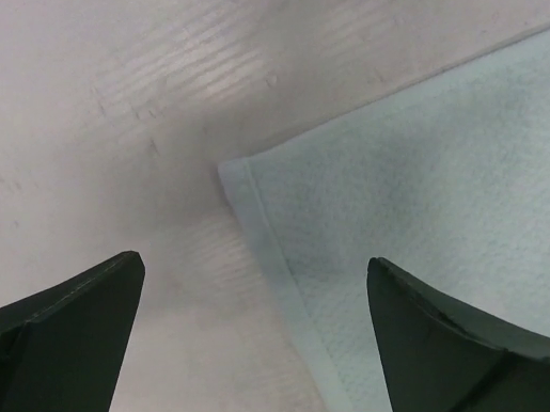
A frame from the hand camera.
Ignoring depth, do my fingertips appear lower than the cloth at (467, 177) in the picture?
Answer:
Yes.
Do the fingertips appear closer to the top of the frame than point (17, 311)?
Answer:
Yes.
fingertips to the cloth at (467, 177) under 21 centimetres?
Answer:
Yes.
